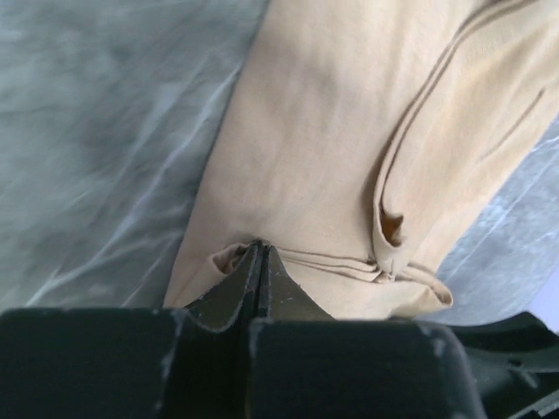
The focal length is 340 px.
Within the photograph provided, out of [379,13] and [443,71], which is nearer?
[379,13]

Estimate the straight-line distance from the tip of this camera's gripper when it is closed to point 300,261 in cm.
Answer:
3.2

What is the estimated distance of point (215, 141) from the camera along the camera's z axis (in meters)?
0.120

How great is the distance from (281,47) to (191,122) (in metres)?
0.040

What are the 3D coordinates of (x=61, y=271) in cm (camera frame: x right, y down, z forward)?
(-7.2, 2.0, 11.2)

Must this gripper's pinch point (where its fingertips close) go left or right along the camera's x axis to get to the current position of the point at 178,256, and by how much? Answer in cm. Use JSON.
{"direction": "left", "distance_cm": 3.3}

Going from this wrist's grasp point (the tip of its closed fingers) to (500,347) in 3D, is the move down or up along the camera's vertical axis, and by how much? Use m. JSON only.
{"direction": "down", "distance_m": 0.085}

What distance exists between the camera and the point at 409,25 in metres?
0.135

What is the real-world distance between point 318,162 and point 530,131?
164 mm

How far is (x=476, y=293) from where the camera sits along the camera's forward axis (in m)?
0.394

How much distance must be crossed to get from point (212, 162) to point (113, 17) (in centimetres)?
5.2

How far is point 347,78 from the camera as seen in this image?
133 mm

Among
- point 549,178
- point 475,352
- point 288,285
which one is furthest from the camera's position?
point 549,178

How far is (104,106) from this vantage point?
0.314ft

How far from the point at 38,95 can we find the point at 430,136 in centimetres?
16.6

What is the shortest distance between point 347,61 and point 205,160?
0.065 metres

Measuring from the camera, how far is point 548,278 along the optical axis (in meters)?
0.605

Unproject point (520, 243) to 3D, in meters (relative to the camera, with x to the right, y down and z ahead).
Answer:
(0.285, 0.038, 0.398)

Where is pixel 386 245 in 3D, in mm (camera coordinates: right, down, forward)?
(61, 19, 192)

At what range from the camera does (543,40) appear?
0.182 meters

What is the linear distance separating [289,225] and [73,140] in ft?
0.302

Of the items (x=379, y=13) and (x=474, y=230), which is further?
(x=474, y=230)

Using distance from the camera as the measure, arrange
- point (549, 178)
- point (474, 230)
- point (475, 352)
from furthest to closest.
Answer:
point (549, 178), point (474, 230), point (475, 352)

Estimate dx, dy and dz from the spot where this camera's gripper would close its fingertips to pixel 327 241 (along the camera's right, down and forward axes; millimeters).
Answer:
(31, -2, 30)

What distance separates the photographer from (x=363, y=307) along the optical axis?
22.9 cm

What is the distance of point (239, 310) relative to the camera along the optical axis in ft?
0.257

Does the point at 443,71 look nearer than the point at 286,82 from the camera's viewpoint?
No
